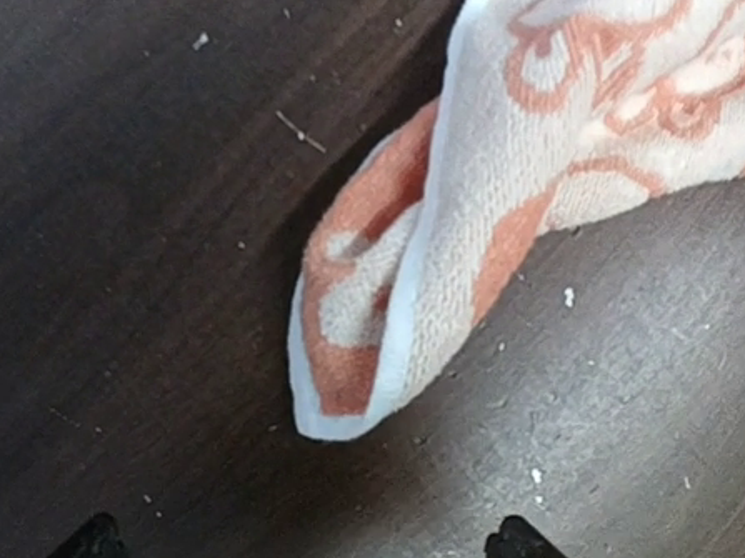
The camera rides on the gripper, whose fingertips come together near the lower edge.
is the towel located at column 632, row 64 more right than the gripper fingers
Yes.
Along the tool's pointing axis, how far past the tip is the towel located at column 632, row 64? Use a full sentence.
The along-axis distance from the fingertips to the towel located at column 632, row 64 works out to 48 millimeters.
